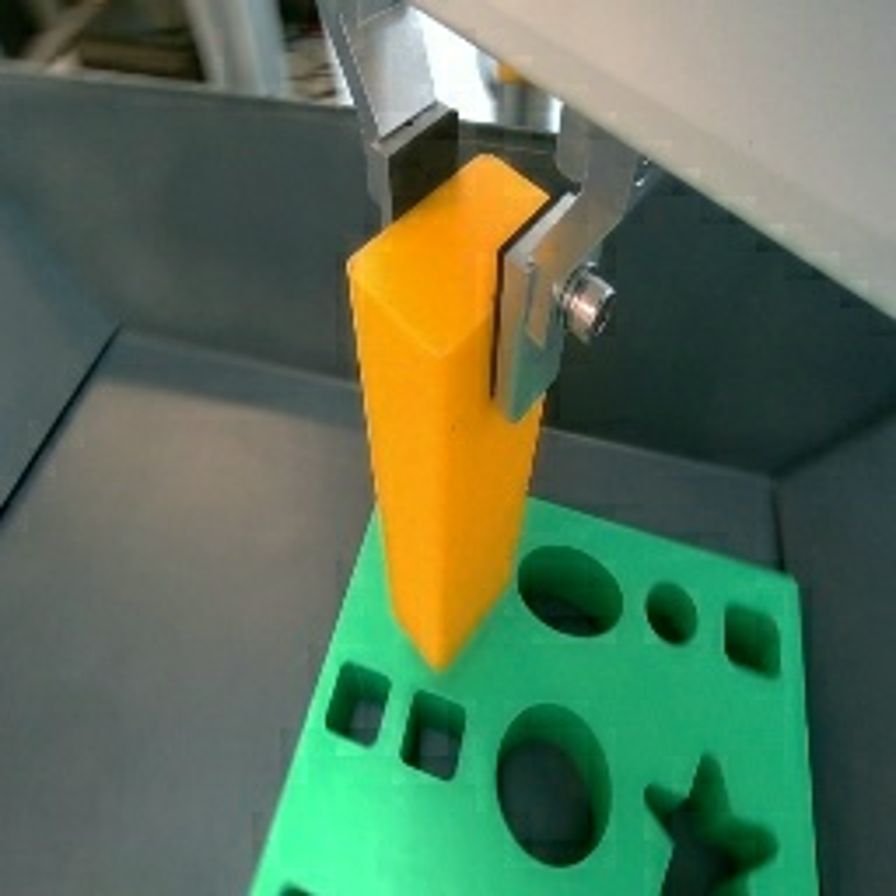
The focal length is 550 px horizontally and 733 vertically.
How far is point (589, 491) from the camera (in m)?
0.38
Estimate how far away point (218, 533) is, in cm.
37.3
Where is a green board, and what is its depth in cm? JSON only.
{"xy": [628, 687], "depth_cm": 26.8}
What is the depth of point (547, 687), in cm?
27.0
